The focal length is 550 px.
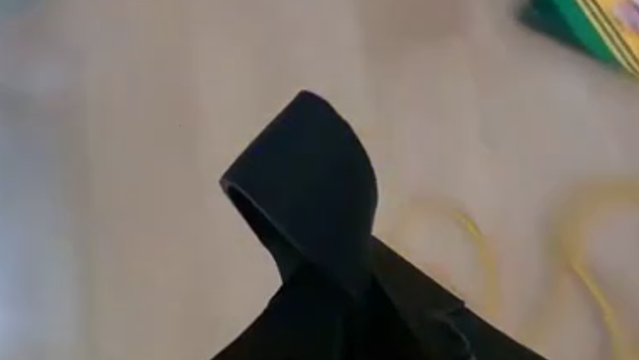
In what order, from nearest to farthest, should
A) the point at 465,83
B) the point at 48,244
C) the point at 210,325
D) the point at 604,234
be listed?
the point at 604,234 < the point at 465,83 < the point at 210,325 < the point at 48,244

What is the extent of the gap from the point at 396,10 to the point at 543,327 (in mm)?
144

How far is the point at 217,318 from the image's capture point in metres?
0.273

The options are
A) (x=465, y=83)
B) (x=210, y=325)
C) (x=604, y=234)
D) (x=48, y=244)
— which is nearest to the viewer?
(x=604, y=234)

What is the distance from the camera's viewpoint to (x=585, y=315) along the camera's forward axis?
7.97 inches

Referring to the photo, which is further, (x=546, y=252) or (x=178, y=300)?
(x=178, y=300)

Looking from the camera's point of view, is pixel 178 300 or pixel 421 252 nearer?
pixel 421 252

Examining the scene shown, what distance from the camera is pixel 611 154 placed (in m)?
0.203

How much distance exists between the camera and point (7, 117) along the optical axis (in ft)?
1.198

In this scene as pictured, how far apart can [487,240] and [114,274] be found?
20.5cm

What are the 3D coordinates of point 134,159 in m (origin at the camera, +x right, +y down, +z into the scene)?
(-0.106, -0.012, 0.308)

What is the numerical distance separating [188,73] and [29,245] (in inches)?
6.27

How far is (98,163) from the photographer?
32.1cm

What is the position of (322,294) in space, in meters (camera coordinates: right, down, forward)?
(0.000, 0.016, 0.079)

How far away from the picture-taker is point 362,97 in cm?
24.9

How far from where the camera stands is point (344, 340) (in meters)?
0.070

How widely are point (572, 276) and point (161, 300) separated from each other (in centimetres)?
19.8

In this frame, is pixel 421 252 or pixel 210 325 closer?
pixel 421 252

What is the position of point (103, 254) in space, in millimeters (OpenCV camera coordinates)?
(-125, 43, 312)

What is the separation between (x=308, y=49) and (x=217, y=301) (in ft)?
0.435

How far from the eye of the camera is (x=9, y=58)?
1.217 ft

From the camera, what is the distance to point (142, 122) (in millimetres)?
308

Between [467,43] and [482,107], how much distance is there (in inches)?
1.12
